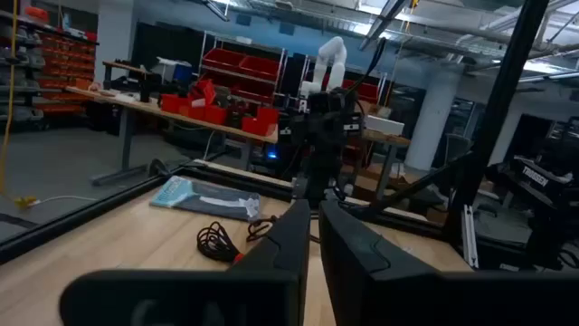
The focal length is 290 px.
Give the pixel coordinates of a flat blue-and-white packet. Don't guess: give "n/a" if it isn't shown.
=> x=204, y=196
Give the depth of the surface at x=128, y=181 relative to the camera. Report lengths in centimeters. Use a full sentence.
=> The distance between the lens and the surface at x=128, y=181 is 298 cm.
